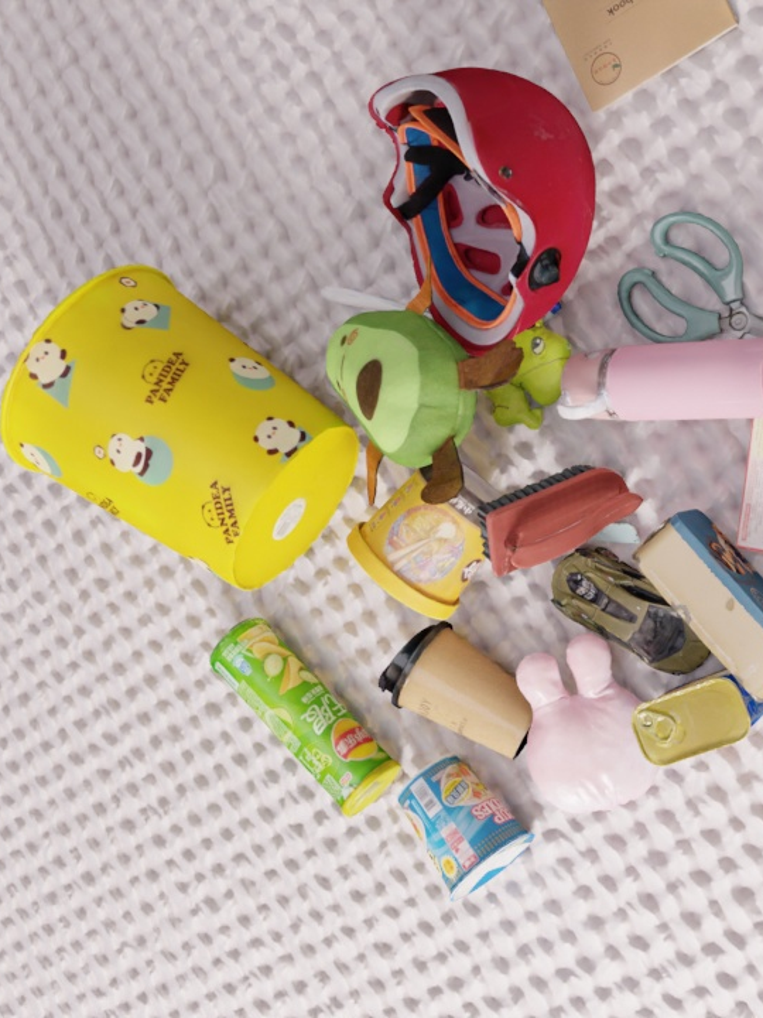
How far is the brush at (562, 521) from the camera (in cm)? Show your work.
Opposite edges: (489, 558), (638, 495)
Actual size parallel to the image plane ≈ 14.1 cm
Size in pixels = √((638 - 489)² + (558 - 495)²) = 162 px
Focal length ≈ 1300 px
Distance from the camera = focal length × actual size / size in pixels = 1300 × 14.1 / 162 = 113.1 cm
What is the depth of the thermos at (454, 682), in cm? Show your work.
Opposite edges: (402, 648), (524, 746)
Actual size parallel to the image plane ≈ 14.5 cm
Size in pixels = √((524 - 402)² + (746 - 648)²) = 156 px
Distance from the camera = focal length × actual size / size in pixels = 1300 × 14.5 / 156 = 120.8 cm
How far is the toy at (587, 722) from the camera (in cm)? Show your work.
Opposite edges: (538, 652), (602, 811)
Actual size parallel to the image plane ≈ 15.3 cm
Size in pixels = √((602 - 538)² + (811 - 652)²) = 171 px
Distance from the camera = focal length × actual size / size in pixels = 1300 × 15.3 / 171 = 116.3 cm
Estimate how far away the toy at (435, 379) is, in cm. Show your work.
Opposite edges: (430, 282), (430, 504)
Actual size parallel to the image plane ≈ 19.3 cm
Size in pixels = 504 - 282 = 222 px
Distance from the camera = focal length × actual size / size in pixels = 1300 × 19.3 / 222 = 113.0 cm
